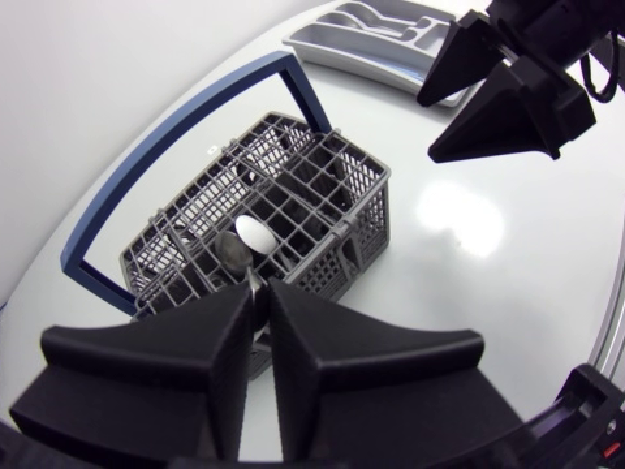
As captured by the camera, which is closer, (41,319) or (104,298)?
(104,298)

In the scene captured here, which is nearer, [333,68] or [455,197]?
[455,197]

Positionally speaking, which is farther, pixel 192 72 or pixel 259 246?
pixel 192 72

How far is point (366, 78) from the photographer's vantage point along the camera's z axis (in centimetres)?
44.8

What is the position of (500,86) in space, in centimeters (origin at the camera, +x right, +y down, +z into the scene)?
(9.5, -6.7, 10.9)

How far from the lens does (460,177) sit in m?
0.324

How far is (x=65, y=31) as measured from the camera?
318 mm

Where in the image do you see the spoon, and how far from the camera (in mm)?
(253, 244), 189 mm

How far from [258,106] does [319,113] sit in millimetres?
318

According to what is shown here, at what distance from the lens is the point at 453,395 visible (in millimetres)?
41

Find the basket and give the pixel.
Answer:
[363,218]

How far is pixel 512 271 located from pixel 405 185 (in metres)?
0.162

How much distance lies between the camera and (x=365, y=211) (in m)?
0.221

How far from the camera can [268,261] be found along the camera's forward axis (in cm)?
19.7

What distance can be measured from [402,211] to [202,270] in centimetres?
22.4

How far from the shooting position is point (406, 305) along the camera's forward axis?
0.911ft

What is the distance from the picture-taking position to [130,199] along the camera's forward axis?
46.8 centimetres

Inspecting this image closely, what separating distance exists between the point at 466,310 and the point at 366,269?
0.115m

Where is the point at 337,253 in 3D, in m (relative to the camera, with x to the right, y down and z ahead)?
(0.020, 0.014, 0.225)
